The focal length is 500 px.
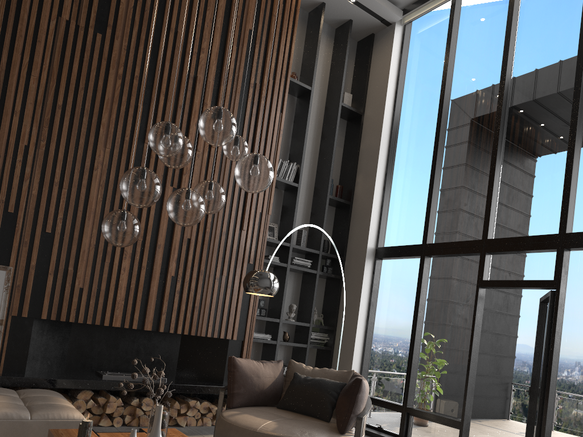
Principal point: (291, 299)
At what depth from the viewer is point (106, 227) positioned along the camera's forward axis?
3072mm

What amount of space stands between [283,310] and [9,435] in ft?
12.2

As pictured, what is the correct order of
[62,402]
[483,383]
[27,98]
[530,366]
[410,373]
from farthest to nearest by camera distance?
[530,366]
[483,383]
[410,373]
[27,98]
[62,402]

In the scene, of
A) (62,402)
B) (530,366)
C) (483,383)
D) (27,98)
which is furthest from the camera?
(530,366)

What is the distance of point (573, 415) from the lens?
4.67 metres

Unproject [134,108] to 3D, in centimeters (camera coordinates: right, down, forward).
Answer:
(-166, -203, 529)

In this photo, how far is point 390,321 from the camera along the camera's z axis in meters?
6.72

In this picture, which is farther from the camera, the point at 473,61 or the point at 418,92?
the point at 418,92

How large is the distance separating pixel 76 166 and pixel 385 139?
4148mm

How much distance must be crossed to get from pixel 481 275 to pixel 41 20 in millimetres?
5158

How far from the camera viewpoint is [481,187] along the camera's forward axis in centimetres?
585

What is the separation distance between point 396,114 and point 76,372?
5.41 m

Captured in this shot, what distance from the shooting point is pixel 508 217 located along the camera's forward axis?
552cm

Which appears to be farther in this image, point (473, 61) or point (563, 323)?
point (473, 61)

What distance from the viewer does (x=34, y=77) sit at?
4.72 m

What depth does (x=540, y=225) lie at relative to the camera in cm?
520

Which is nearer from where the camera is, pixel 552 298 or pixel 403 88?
pixel 552 298

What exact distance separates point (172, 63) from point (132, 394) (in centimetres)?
374

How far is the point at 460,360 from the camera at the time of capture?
5746mm

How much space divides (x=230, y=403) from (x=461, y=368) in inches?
107

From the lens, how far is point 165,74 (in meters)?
5.44

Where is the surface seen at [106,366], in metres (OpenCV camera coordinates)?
(-2.10, 0.75, 5.63)

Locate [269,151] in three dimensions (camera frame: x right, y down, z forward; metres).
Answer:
(-0.28, -1.86, 6.25)
